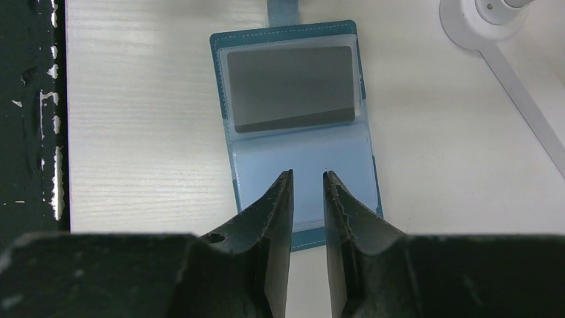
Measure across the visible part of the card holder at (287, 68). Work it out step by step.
Physical size: about 15.6 cm
Opposite edges: (282, 27), (313, 246)
Size in pixels = sqrt((313 - 282)^2 + (246 - 27)^2) = 221 px
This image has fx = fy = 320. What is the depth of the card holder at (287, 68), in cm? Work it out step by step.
Distance = focal length * physical size / size in pixels = 320 * 15.6 / 221 = 22.6 cm
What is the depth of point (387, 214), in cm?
24.6
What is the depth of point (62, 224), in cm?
20.7
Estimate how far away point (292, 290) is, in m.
0.23
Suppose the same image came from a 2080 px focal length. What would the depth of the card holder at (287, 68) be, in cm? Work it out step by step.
Distance = focal length * physical size / size in pixels = 2080 * 15.6 / 221 = 146.8 cm
